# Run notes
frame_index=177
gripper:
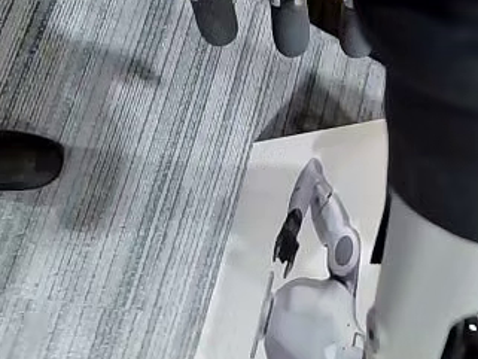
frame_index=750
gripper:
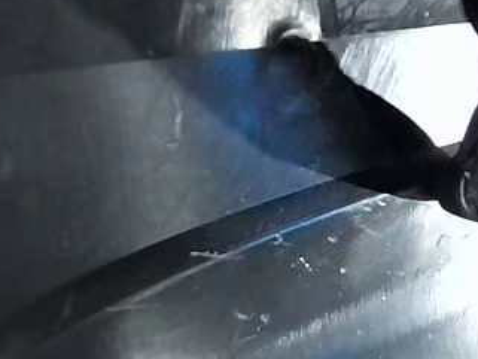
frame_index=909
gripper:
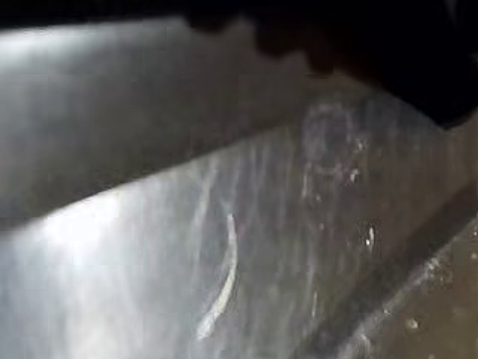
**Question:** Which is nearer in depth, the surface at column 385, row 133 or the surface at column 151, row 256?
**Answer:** The surface at column 151, row 256.

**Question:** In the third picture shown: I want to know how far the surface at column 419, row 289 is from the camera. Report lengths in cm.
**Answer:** 8.1 cm.

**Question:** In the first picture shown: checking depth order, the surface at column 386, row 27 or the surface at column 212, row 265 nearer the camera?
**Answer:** The surface at column 386, row 27.

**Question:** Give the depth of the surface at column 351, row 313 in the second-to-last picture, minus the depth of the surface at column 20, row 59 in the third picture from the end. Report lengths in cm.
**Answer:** -47.0 cm.

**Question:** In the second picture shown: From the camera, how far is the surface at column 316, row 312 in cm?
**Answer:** 9.2 cm.

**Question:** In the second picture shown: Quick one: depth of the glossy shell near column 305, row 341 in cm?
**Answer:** 9.3 cm.

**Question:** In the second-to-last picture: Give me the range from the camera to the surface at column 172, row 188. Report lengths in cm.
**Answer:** 7.9 cm.

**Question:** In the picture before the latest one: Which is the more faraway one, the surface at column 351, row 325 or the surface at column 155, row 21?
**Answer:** The surface at column 351, row 325.

